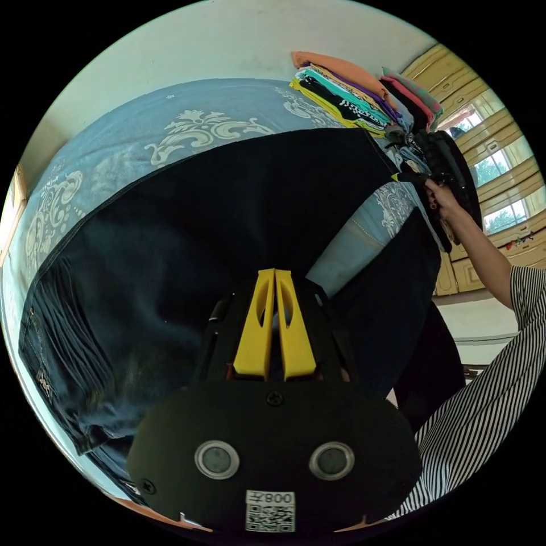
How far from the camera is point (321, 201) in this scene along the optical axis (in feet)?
0.86

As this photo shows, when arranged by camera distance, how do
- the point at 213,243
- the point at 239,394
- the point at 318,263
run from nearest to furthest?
the point at 239,394, the point at 213,243, the point at 318,263

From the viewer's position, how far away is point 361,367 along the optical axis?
0.22m

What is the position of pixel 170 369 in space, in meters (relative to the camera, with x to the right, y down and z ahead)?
(-0.113, 0.099, 0.134)

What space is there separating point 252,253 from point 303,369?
0.541ft

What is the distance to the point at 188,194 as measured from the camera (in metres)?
0.19

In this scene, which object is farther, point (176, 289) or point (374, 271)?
point (374, 271)

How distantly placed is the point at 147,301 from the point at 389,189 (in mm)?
643

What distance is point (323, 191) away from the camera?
10.62 inches

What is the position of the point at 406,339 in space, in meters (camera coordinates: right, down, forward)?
(0.297, 0.140, 0.272)

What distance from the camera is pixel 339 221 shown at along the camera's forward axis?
27.5 centimetres

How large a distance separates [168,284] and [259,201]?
0.17 metres

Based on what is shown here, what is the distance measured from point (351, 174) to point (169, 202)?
15.27 inches

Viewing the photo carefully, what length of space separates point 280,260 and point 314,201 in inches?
5.16

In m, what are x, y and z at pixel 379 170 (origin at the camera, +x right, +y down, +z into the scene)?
(0.335, -0.340, 0.377)

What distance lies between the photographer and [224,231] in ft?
0.65

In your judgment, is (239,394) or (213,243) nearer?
(239,394)

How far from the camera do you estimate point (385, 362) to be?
242 mm

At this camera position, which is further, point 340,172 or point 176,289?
point 340,172

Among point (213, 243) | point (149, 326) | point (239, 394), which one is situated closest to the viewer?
point (239, 394)

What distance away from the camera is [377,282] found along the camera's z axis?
10.40 inches

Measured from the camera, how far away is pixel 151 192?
0.17m

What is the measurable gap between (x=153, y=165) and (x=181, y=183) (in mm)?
98
